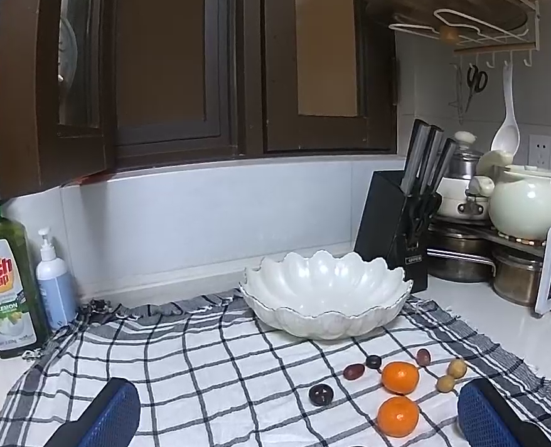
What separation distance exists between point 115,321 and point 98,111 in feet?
1.17

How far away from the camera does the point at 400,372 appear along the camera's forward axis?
411 millimetres

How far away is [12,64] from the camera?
0.32 meters

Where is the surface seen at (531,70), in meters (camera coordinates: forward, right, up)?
(0.686, 0.568, 0.370)

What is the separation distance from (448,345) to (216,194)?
1.593 feet

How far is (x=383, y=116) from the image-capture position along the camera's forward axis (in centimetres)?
91.2

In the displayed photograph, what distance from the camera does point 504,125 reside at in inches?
26.83

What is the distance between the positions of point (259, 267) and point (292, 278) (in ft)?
0.26

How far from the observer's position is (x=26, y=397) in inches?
15.79

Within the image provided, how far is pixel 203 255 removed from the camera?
0.74 meters

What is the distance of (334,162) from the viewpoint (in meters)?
0.81

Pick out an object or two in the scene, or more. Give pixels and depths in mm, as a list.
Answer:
- white scalloped bowl [326, 297]: 699 mm
- green dish soap bottle [2, 283]: 488 mm
- checked cloth [191, 446]: 345 mm
- counter [503, 315]: 592 mm

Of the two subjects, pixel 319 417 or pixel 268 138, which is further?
pixel 268 138

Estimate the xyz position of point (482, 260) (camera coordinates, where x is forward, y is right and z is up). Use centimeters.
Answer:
(69.3, 41.5, -6.6)

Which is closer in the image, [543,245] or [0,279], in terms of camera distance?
[0,279]

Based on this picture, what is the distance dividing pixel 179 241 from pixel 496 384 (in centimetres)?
58.5

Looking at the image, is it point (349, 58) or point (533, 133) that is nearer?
point (533, 133)

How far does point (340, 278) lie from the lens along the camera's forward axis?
0.73m
